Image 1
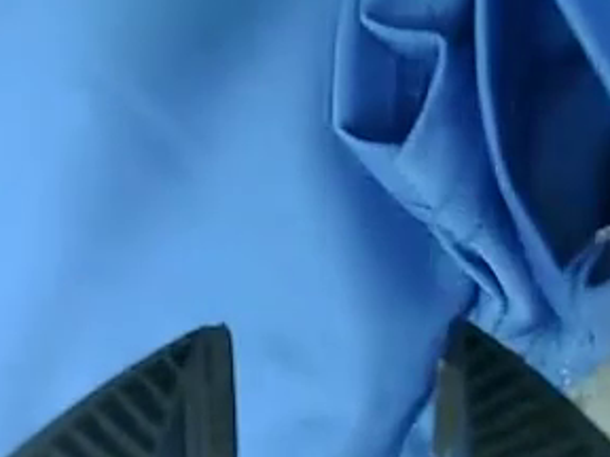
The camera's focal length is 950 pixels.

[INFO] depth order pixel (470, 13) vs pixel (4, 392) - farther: pixel (4, 392)
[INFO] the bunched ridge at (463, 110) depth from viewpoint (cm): 16
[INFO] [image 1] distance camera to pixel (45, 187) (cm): 17
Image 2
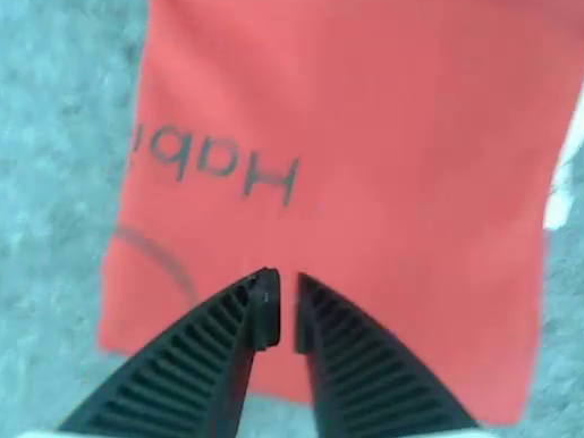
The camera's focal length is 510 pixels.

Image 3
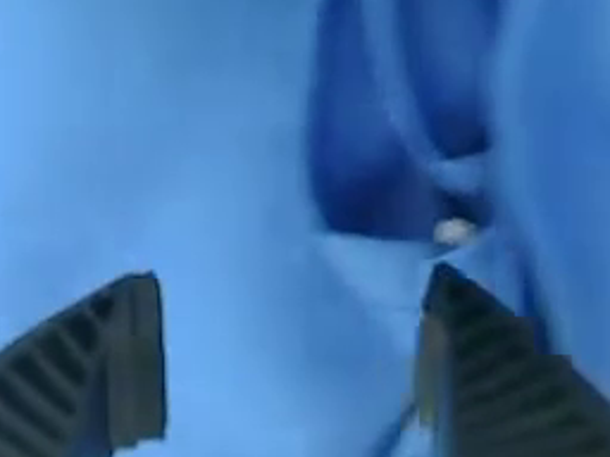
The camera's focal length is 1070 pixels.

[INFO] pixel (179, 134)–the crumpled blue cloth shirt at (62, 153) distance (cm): 2
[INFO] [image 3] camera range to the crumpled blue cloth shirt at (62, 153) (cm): 18
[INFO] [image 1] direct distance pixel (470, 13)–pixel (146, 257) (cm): 7
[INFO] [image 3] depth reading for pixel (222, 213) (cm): 18
